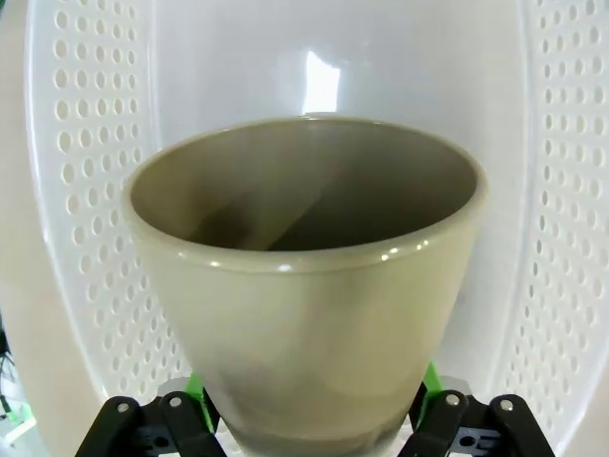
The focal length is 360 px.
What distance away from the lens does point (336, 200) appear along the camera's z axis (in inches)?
4.82

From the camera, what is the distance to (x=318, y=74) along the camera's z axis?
169mm

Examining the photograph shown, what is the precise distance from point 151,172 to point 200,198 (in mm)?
21

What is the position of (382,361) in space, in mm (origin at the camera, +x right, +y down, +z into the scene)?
(15, 26, 67)

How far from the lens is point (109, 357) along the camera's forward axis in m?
0.133

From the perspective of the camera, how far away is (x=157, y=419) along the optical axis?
3.40 inches

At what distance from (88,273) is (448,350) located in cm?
18.3

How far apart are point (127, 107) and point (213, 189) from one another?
77 mm

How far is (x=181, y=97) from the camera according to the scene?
0.179 meters

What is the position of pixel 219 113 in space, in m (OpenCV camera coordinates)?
(-0.044, -0.060, 0.178)

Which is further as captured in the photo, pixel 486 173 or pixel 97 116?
pixel 486 173

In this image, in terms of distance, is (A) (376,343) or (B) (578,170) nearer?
(A) (376,343)

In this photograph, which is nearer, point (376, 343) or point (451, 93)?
point (376, 343)

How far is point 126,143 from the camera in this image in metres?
0.146

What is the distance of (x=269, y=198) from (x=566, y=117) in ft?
0.430

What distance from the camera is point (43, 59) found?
9.3 cm

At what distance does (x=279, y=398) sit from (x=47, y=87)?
0.409ft

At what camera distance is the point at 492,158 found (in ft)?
0.537

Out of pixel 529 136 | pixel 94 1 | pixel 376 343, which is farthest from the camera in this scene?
pixel 529 136

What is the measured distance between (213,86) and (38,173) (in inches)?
4.09

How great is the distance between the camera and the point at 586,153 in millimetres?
110

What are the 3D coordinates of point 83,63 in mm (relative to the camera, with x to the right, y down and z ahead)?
(-87, -65, 113)

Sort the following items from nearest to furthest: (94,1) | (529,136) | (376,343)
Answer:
(376,343) → (94,1) → (529,136)
